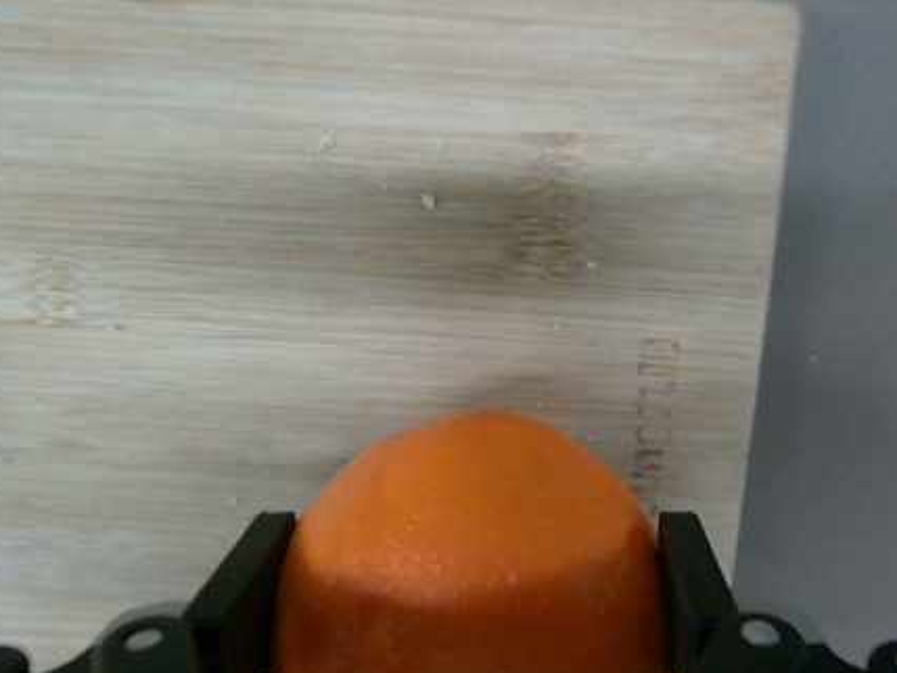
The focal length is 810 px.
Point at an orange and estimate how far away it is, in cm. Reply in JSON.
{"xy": [471, 590], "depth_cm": 12.6}
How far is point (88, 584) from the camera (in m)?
0.217
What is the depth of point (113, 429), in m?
0.208
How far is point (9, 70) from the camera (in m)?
0.189
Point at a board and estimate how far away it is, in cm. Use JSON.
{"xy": [201, 224], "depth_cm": 19.7}
